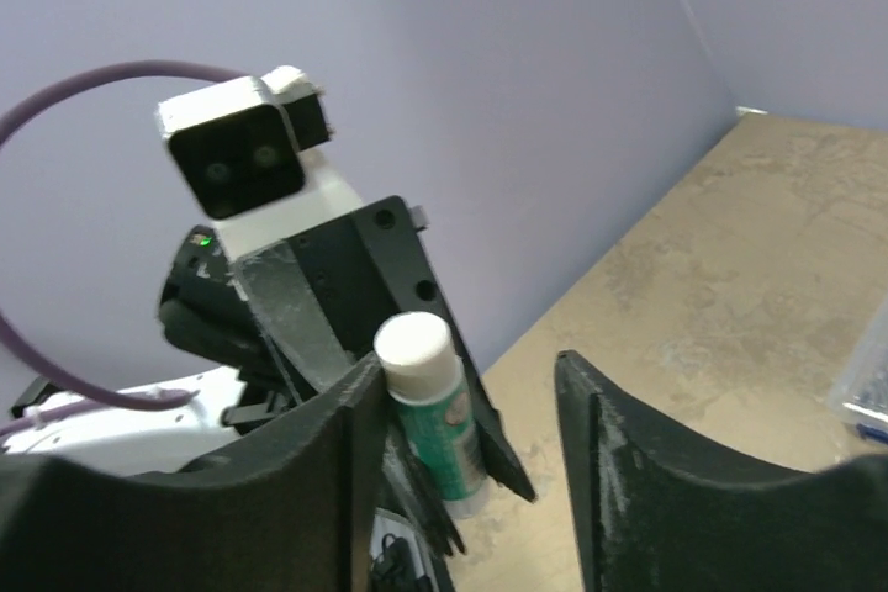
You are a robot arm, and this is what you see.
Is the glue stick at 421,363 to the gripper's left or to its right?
left
